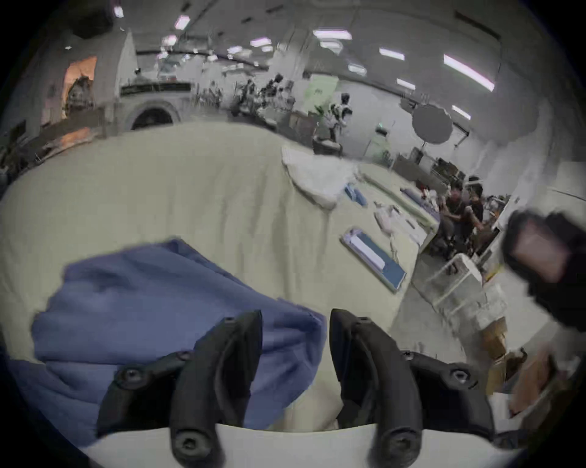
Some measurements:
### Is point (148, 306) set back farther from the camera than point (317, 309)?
Nope

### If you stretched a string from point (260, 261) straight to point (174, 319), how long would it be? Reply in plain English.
Somewhere around 13.6 cm.

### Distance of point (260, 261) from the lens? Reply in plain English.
Point (260, 261) sits about 23.8 cm away.

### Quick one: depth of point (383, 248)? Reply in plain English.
Somewhere near 35.2 cm.

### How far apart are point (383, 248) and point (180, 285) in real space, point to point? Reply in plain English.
Around 37.7 cm, point to point.

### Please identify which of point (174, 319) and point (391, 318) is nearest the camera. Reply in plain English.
Point (174, 319).

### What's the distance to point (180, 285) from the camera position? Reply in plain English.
About 16.3 cm.

